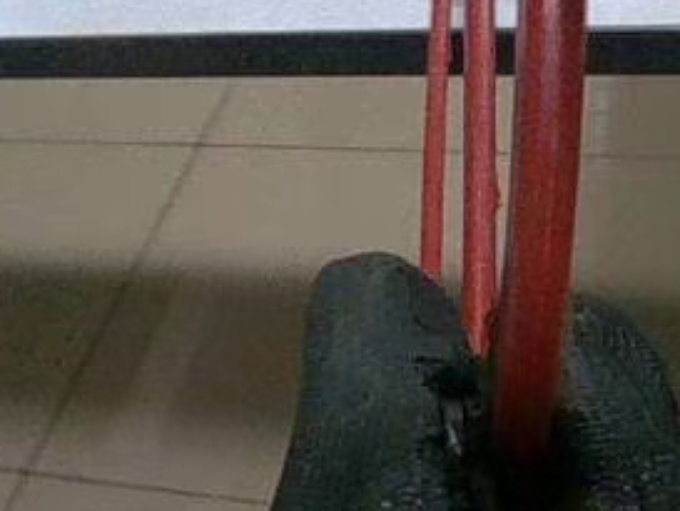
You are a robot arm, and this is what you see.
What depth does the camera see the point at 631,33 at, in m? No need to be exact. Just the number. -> 0.27
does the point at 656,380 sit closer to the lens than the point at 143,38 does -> yep
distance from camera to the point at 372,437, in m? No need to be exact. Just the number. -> 0.06
